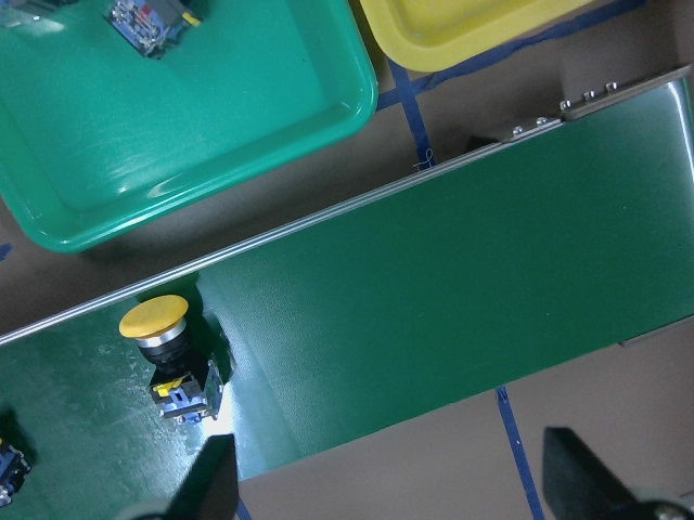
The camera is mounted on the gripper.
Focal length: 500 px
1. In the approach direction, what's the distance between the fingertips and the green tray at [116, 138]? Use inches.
About 7.6 in
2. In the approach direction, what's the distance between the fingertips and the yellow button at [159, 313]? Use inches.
About 5.2 in
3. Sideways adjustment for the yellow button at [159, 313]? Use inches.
4.8 in to the left
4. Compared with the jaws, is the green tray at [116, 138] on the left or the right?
Left
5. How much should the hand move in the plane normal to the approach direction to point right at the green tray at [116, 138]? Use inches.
6.7 in to the left, then 4.7 in up
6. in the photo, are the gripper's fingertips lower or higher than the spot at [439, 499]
Higher
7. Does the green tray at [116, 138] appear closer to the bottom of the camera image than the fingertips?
No
